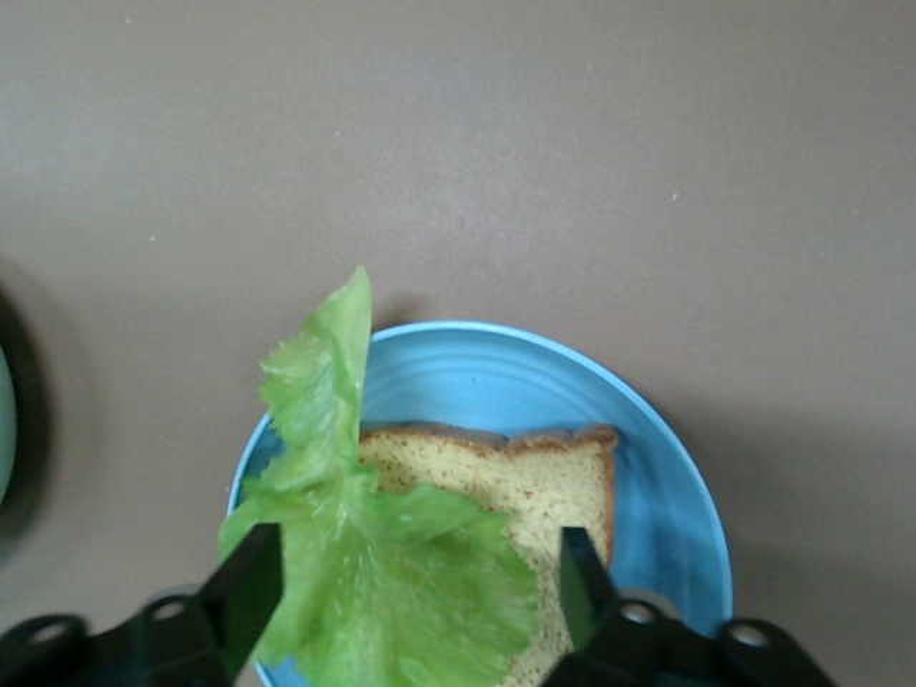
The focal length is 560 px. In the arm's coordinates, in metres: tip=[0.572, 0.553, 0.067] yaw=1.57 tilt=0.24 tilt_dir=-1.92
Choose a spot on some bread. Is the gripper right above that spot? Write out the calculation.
Bread: at (546, 478)
Spot straight below the gripper: (452, 510)
Error right in the picture ~ 0.032 m
Error up in the picture ~ 0.008 m
Picture right, in the arm's axes = (cos(yaw), sin(yaw)) = (cos(1.57), sin(1.57)) = (0.001, 1.000)
Picture up, in the arm's axes = (-sin(yaw), cos(yaw)) = (-1.000, 0.001)
Move = error right * picture right + error up * picture up = 0.032 * (0.001, 1.000) + 0.008 * (-1.000, 0.001) = (-0.008, 0.032) m
Target = tip + move = (0.572, 0.553) + (-0.008, 0.032) = (0.564, 0.585) m
Length of the move = sqrt((-0.008)**2 + 0.032**2) = 0.033 m
Lined up (within 0.02 m)? 0.033 >= 0.02, so no
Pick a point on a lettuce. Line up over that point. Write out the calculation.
Lettuce: at (411, 593)
Spot straight below the gripper: (452, 510)
Error right in the picture ~ -0.018 m
Error up in the picture ~ -0.035 m
Picture right, in the arm's axes = (cos(yaw), sin(yaw)) = (cos(1.57), sin(1.57)) = (0.001, 1.000)
Picture up, in the arm's axes = (-sin(yaw), cos(yaw)) = (-1.000, 0.001)
Move = error right * picture right + error up * picture up = -0.018 * (0.001, 1.000) + (-0.035) * (-1.000, 0.001) = (0.035, -0.018) m
Target = tip + move = (0.572, 0.553) + (0.035, -0.018) = (0.607, 0.535) m
Length of the move = sqrt(0.035**2 + (-0.018)**2) = 0.039 m
Lined up already (within 0.02 m)? 0.039 >= 0.02, so no
